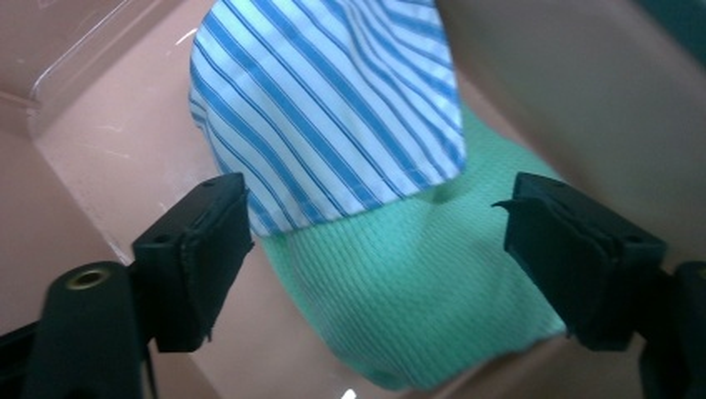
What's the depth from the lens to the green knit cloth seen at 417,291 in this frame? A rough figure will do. Roughly 10 cm.
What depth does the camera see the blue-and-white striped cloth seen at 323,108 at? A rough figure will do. Roughly 11 cm.
